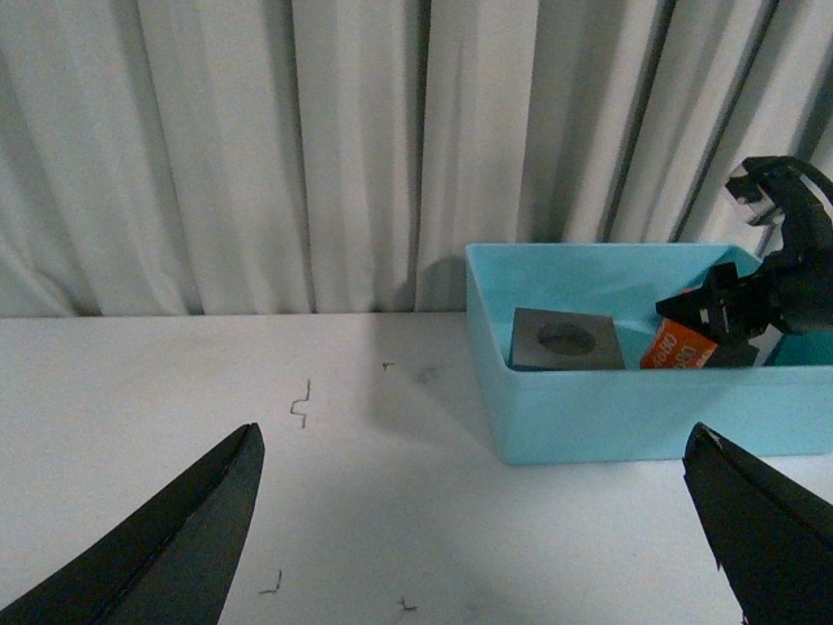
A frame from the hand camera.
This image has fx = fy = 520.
1. How far must the end effector move forward until its tips are level with the square-recess gray cube? Round it.
31 cm
2. Does the square-recess gray cube appear on the left or right relative to the tool tip?
right
